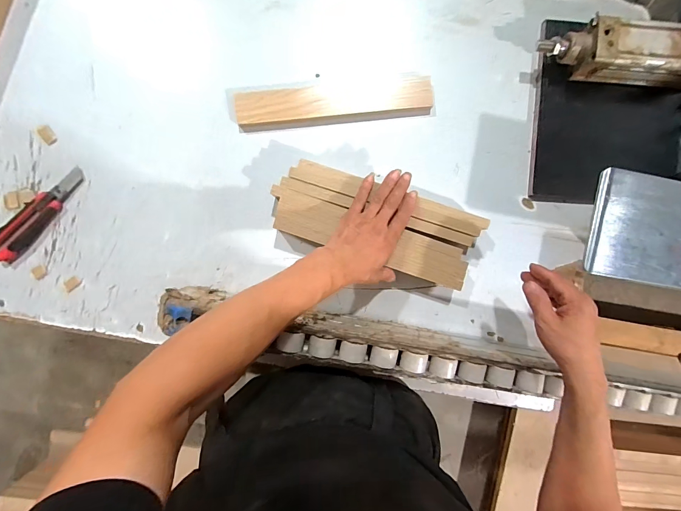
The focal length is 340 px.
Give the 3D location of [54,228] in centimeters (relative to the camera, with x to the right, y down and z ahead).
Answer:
(-43.3, -3.9, 54.5)

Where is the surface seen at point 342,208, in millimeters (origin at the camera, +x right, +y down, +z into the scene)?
(5, -67, 503)

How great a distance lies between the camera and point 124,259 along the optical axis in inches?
21.63

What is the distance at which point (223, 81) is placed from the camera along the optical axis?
54.3 centimetres

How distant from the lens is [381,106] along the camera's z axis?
0.554 m

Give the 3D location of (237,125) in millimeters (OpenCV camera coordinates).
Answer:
(-158, -200, 548)

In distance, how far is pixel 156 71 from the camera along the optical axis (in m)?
0.543

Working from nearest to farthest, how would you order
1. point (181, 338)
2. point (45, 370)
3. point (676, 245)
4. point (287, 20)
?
point (181, 338)
point (676, 245)
point (287, 20)
point (45, 370)

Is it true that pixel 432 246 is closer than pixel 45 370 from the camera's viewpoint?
Yes

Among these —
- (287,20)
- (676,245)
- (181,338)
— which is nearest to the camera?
(181,338)

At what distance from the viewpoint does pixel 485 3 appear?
1.814 feet

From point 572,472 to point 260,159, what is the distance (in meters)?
0.580

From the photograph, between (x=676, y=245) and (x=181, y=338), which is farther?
(x=676, y=245)

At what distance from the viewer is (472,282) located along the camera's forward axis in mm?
560

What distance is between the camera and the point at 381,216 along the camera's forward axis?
1.568ft

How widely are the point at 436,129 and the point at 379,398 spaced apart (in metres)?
0.421

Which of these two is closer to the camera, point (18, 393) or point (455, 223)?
point (455, 223)

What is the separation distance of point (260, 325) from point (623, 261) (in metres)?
0.486

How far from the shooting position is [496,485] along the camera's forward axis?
4.415 feet

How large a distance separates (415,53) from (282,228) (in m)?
0.351

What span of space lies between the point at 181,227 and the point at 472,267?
476 mm

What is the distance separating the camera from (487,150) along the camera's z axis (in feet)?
1.800

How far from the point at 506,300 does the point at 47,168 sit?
758 millimetres
